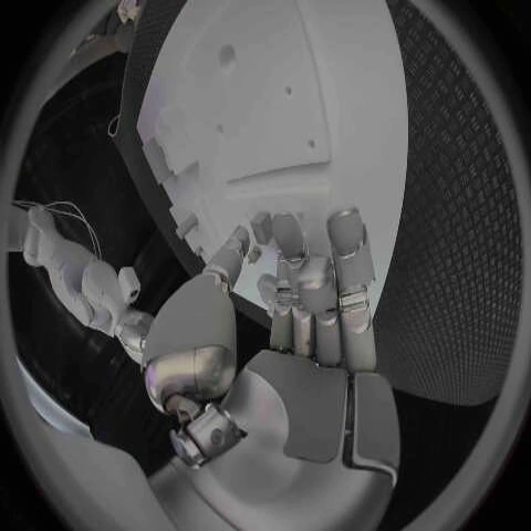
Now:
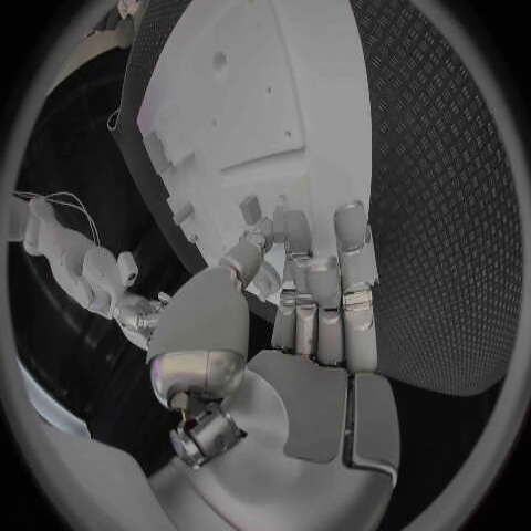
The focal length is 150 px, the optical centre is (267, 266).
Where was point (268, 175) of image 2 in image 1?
[285, 190]
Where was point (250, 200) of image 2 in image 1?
[263, 217]
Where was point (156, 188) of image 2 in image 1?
[158, 197]
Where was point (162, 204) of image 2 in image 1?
[164, 213]
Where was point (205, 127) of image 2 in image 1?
[210, 133]
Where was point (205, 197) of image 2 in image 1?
[210, 210]
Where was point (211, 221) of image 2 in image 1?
[217, 235]
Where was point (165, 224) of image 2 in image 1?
[168, 233]
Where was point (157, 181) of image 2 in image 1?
[159, 191]
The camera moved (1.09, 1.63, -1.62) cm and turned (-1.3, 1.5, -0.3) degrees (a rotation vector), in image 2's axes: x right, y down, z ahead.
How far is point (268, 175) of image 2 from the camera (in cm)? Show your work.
In image 1: (285, 190)
Lens distortion: too large to triangulate
Estimated depth ≈ 13.1 cm
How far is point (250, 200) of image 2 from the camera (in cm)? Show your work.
In image 1: (263, 217)
Lens distortion: too large to triangulate
Estimated depth ≈ 14.5 cm
